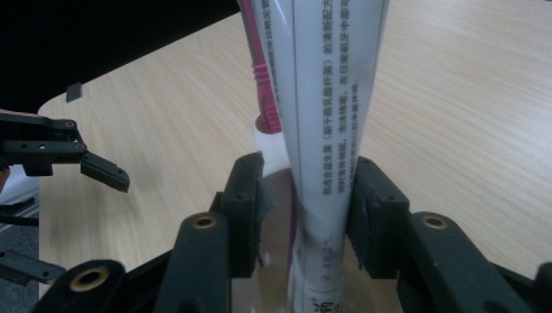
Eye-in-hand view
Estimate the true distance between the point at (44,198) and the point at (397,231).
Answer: 0.333 m.
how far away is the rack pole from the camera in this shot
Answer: The camera can't see the rack pole from here.
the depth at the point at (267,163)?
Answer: 0.106 m.
